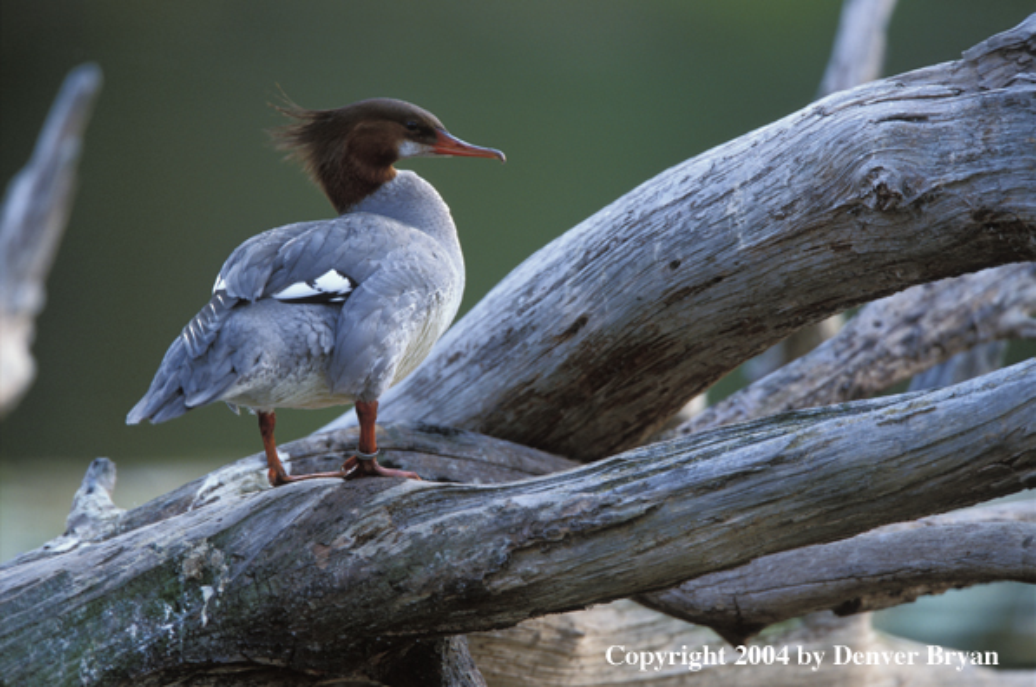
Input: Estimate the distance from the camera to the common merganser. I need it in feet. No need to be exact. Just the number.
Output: 5
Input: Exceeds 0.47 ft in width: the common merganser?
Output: Yes.
